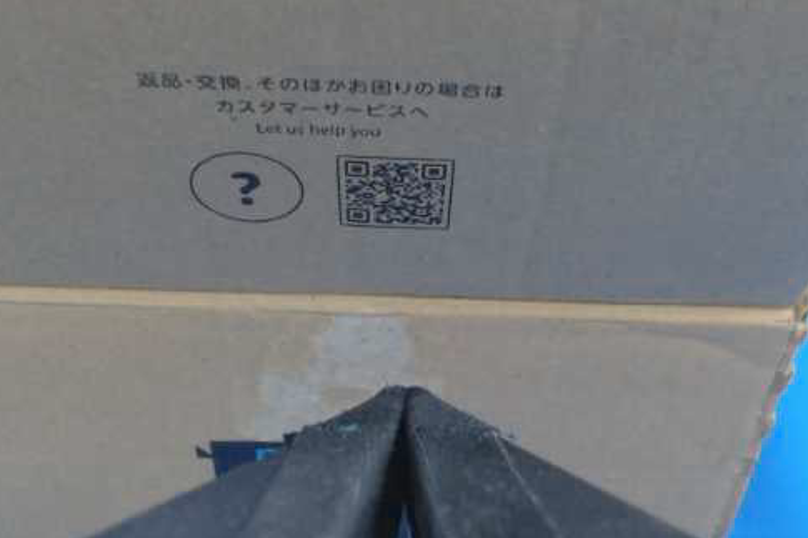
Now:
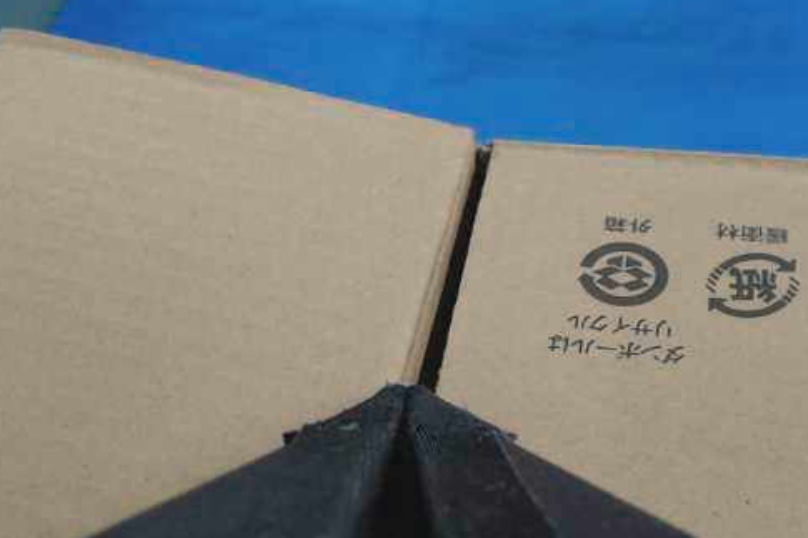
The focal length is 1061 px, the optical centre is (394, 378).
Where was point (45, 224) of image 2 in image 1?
out of view
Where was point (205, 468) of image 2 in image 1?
out of view
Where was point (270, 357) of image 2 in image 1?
out of view
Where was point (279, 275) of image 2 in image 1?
out of view
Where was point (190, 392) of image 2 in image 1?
out of view
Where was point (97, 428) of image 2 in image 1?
out of view
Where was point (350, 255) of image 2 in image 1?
out of view
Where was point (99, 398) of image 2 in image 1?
out of view
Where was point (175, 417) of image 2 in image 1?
out of view
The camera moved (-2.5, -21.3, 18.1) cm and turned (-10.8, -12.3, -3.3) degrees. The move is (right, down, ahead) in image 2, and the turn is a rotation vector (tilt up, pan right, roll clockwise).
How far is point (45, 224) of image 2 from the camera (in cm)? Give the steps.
Same point in image 1: out of view, so can't triangulate
Depth ≈ 17.1 cm
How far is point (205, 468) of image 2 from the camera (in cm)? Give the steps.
Same point in image 1: out of view, so can't triangulate
Depth ≈ 15.6 cm
